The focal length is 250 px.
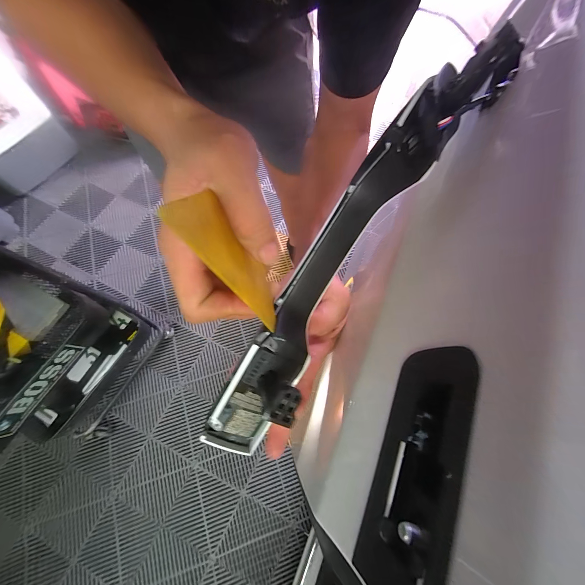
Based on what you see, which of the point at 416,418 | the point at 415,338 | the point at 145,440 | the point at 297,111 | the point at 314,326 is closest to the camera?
the point at 416,418

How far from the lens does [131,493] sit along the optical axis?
2.827 ft

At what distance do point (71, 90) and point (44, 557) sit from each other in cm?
196.9

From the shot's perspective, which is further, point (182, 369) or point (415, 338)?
point (182, 369)

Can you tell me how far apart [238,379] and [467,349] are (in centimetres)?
13.3

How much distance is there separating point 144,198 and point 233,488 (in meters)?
1.341

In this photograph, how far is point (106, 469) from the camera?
34.64 inches

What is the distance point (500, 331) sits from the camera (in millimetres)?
78

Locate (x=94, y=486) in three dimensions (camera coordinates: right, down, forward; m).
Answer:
(-0.684, 0.671, 0.862)

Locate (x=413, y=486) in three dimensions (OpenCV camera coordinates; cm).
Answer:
(4.6, 7.5, 9.6)

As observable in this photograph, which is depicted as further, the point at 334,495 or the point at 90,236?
the point at 90,236

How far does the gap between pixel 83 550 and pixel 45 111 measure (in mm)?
1653

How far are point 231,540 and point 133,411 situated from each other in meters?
0.558

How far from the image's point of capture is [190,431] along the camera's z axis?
0.930 metres

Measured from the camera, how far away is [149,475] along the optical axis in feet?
2.894

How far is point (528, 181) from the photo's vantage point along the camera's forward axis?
95 mm

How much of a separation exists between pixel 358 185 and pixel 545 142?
10.3cm

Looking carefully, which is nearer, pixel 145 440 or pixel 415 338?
pixel 415 338

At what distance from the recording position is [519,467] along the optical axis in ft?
0.204

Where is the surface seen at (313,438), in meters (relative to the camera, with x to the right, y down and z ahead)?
(0.016, 0.115, 0.196)

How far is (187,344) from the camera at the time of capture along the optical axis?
1.037 meters

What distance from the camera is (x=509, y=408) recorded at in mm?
67

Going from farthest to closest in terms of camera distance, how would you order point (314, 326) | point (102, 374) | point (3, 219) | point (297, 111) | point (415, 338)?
1. point (3, 219)
2. point (102, 374)
3. point (297, 111)
4. point (314, 326)
5. point (415, 338)
